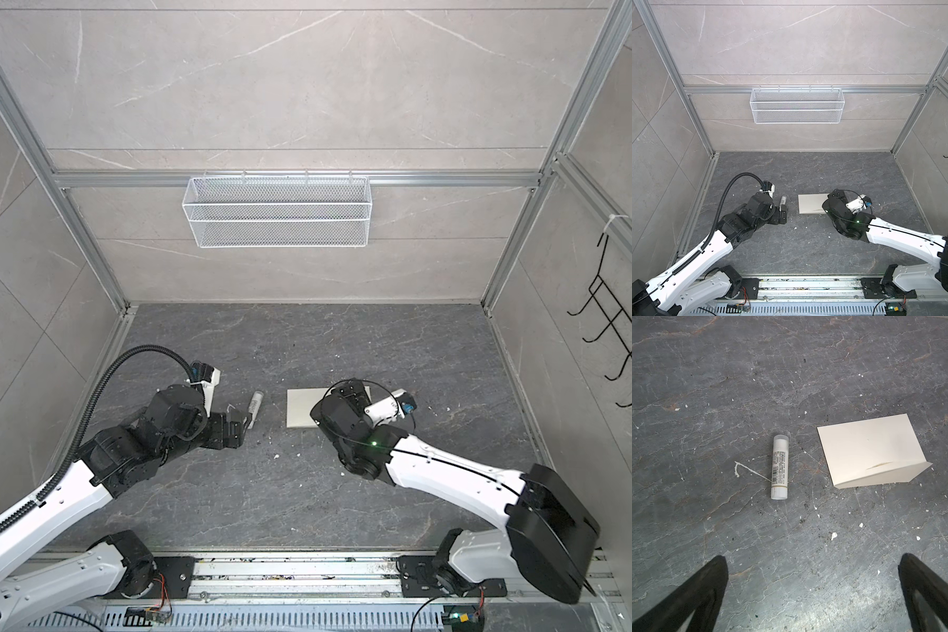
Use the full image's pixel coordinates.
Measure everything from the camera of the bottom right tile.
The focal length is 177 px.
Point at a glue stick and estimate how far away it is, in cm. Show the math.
Location: (779, 469)
Edge pixels: (779, 500), (780, 435)
Apparent size = sqrt((780 - 779)^2 + (500 - 435)^2) = 65 px
True size ≈ 9.9 cm
Depth = focal length * true size / apparent size = 177 * 9.9 / 65 = 27.0 cm
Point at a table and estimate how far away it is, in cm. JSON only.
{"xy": [670, 384], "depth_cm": 30.1}
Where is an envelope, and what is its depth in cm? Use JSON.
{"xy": [868, 447], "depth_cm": 35.1}
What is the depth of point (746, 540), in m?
0.26
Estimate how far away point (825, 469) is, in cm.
31.8
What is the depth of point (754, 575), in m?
0.25
